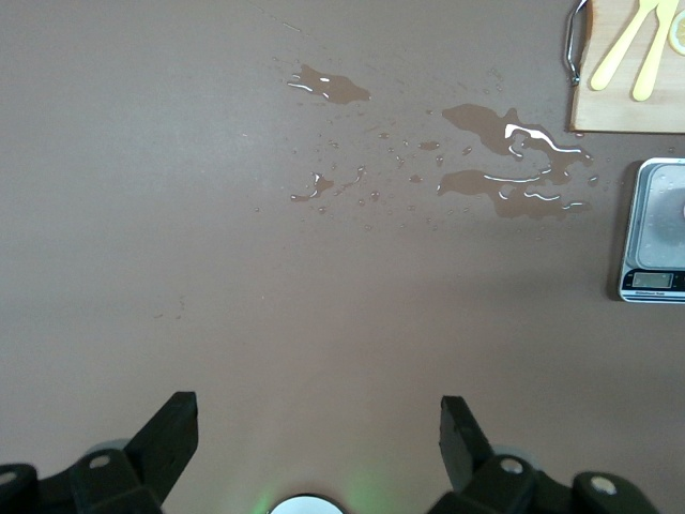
Could you estimate how far the spot at pixel (99, 344) is from the camera? Reply in plain English.
Looking through the camera, the spot at pixel (99, 344) is about 661 mm away.

How far from the camera would you say the spot at pixel (126, 70) is? Reply in plain English.
Along the camera's viewing axis, the spot at pixel (126, 70) is 571 mm out.

How far does the camera sit from the scale @ (653, 230)? Reply in plain English.
From the viewpoint of this photo, the scale @ (653, 230) is 556 mm away.

What depth does the camera see the spot at pixel (228, 180) at? Reply in plain English.
From the viewpoint of this photo, the spot at pixel (228, 180) is 599 mm away.

How far does the spot at pixel (485, 230) lie from the point of view of this shot? Reply in plain English.
In this image, the depth of the spot at pixel (485, 230) is roughly 601 mm.

If I'm looking through this camera, how far away is the spot at pixel (439, 328)? Reply in plain English.
The picture puts the spot at pixel (439, 328) at a depth of 635 mm.

Please tell me the depth of the spot at pixel (154, 261) as seen from the camera. Reply in plain English.
Measured from the camera, the spot at pixel (154, 261) is 629 mm away.

How much distance lies between the scale @ (653, 230) and the spot at pixel (439, 328), point to point? Reply in plain English.
distance from the scale @ (653, 230) to the spot at pixel (439, 328) is roughly 319 mm

